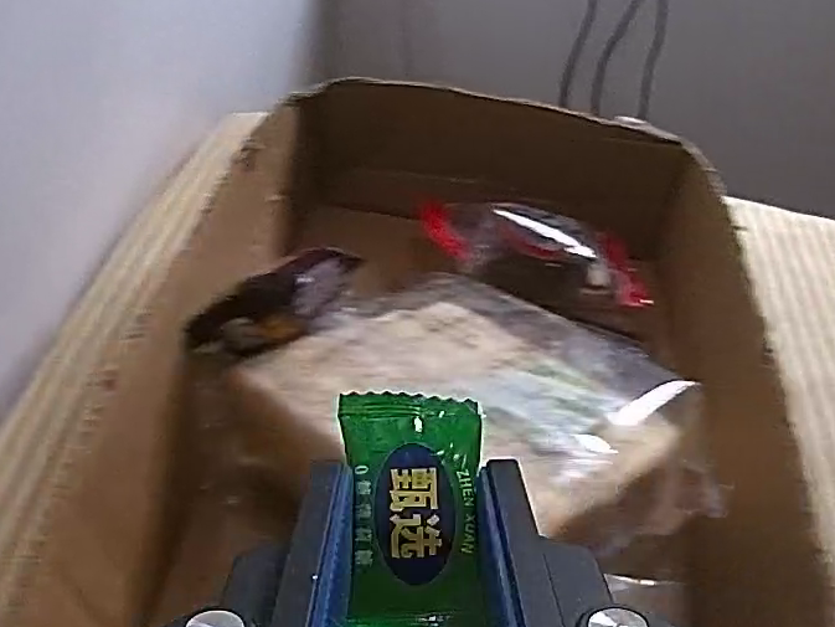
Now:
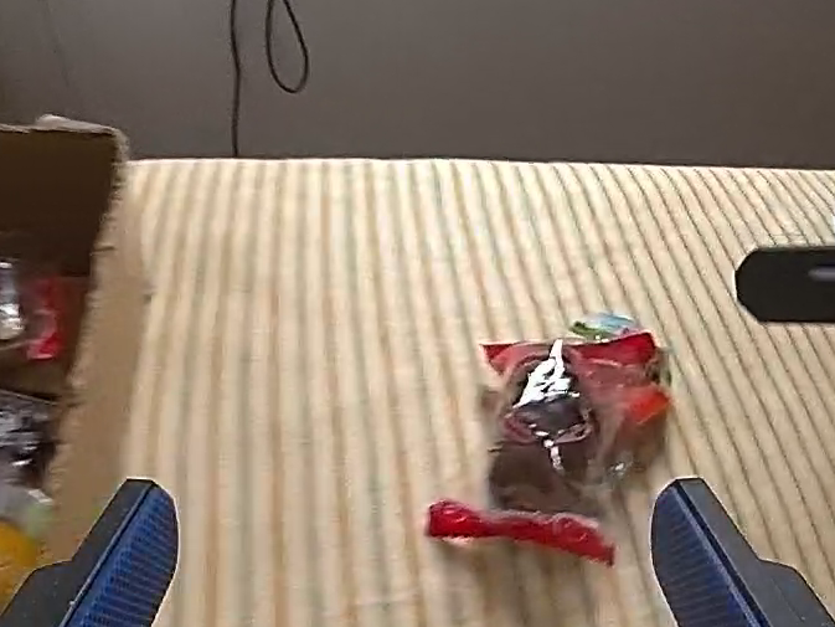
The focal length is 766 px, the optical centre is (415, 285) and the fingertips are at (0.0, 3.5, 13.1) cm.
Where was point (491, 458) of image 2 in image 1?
out of view
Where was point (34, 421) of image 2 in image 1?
[642, 355]
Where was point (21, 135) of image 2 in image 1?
[595, 125]
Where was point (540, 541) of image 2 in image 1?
out of view
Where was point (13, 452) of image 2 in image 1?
[652, 376]
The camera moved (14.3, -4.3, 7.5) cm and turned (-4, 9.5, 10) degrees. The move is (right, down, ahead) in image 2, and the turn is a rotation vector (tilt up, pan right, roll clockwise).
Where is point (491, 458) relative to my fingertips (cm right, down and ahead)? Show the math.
Same point in image 1: out of view, so can't triangulate
Depth by eye ≈ 20.5 cm
Right of the camera = (x − centre x) × depth ÷ focal length = (491 − 415) × 20.5 ÷ 766 = 2.0 cm
Down from the camera = (y − centre y) × depth ÷ focal length = (458 − 285) × 20.5 ÷ 766 = 4.6 cm
Offset = (right, down, depth) − fingertips = (2.0, 4.6, 20.5) − (0.0, 3.5, 13.1) = (2.0, 1.1, 7.4) cm
Is that point where the fingertips would close? no
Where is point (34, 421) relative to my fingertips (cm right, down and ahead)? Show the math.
Same point in image 1: (642, 355)
Lens distortion: too large to triangulate
Depth by eye ≈ 20.3 cm
Right of the camera ≈ -11.2 cm
Down from the camera ≈ 4.0 cm
Offset = (right, down, depth) − fingertips = (-11.2, 4.0, 20.3) − (0.0, 3.5, 13.1) = (-11.2, 0.5, 7.2) cm
Is that point where the fingertips would close? no
